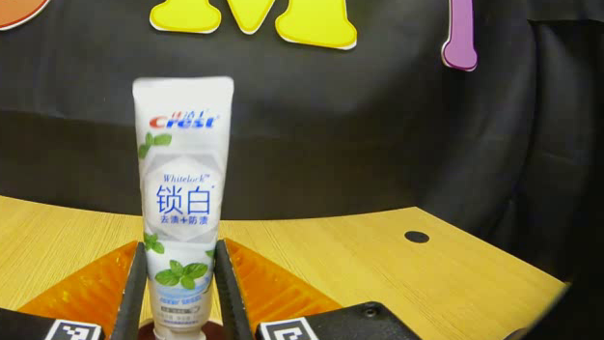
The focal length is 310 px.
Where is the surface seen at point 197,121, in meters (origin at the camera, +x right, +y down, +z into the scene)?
(-0.036, -0.019, 0.100)

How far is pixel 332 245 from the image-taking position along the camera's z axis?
0.482 meters

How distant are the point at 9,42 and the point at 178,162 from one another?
450 mm

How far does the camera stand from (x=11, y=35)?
25.7cm

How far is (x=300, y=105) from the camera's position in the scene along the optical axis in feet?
1.555

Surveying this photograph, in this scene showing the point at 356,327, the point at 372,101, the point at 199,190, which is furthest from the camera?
the point at 372,101

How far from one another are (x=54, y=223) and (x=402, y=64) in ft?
2.116

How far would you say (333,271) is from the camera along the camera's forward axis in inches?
16.00

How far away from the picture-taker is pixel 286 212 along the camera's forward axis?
548 millimetres

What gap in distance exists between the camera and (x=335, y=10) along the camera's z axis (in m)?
0.448

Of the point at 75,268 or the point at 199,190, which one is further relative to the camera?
the point at 75,268

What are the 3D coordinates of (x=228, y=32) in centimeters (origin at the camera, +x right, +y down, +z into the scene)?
(-9.8, -22.9, 40.4)

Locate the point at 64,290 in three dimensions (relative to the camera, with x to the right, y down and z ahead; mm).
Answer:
(-76, 54, 78)

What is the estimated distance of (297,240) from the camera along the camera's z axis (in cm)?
48.3

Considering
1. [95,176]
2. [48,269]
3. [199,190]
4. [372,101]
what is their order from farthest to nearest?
[372,101] > [95,176] > [48,269] > [199,190]

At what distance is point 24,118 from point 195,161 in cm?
41.4

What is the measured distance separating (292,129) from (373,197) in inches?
10.23

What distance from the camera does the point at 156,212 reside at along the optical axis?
0.357 ft

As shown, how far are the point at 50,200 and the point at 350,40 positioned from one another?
1.897 feet

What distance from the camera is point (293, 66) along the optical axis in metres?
0.451

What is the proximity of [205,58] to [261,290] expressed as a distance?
1.296ft

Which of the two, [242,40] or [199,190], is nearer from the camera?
[199,190]

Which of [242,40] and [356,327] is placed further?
[242,40]
